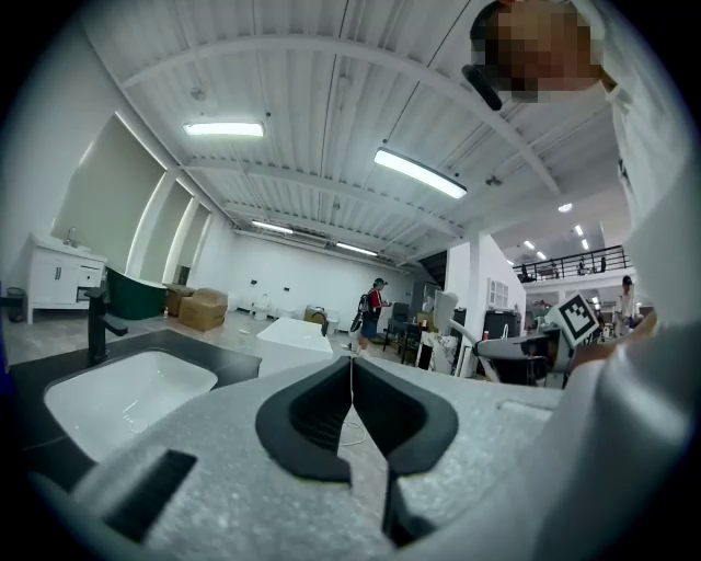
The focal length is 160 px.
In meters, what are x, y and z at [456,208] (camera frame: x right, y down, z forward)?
(1.839, -1.184, 2.518)

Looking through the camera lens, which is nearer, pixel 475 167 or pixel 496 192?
pixel 475 167

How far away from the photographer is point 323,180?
8.107ft

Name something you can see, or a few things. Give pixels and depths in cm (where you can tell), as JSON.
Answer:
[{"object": "person", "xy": [372, 309], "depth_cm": 302.2}, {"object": "white ceiling", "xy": [329, 99]}]

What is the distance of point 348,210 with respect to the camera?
340.7 cm

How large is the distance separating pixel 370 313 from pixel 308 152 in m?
2.85

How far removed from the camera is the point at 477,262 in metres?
2.49

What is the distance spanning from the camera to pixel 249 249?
4.88 meters

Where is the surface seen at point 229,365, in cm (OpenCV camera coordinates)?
(-47.7, 35.1, 51.0)

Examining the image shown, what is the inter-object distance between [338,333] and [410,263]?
3.22 meters

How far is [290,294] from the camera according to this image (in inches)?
199.14

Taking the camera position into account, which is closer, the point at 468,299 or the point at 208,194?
the point at 468,299

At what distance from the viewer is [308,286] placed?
16.990ft

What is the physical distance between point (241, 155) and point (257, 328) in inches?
141.82

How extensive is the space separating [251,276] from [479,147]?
6046 mm

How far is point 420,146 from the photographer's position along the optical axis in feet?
5.17

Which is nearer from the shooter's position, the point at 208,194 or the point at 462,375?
the point at 462,375

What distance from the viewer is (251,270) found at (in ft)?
15.90
